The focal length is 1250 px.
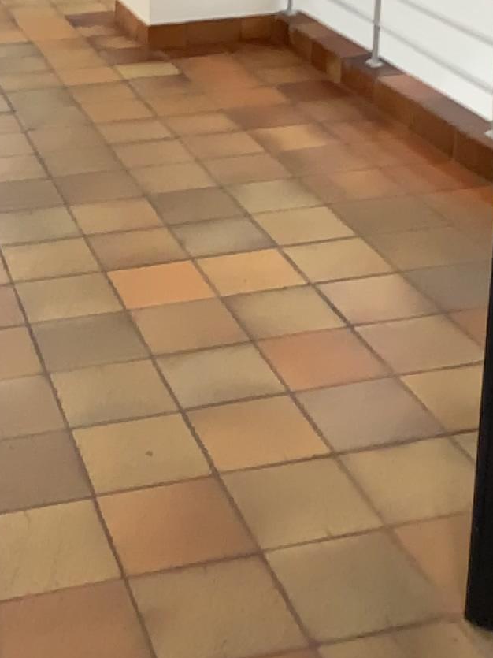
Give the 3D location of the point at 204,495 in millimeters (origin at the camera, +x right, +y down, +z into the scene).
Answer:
(-84, 321, 2513)

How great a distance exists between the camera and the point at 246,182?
401 centimetres

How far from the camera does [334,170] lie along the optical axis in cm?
411

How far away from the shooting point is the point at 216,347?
3.05m

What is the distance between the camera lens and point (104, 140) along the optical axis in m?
4.35

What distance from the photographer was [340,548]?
238 centimetres

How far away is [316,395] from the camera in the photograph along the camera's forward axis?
286 cm

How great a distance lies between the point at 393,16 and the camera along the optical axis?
4.53 m

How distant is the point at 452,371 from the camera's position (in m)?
2.97

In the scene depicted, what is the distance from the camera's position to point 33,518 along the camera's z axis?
2435mm

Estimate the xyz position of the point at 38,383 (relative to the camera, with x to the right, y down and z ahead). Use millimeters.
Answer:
(-476, 125, 2885)
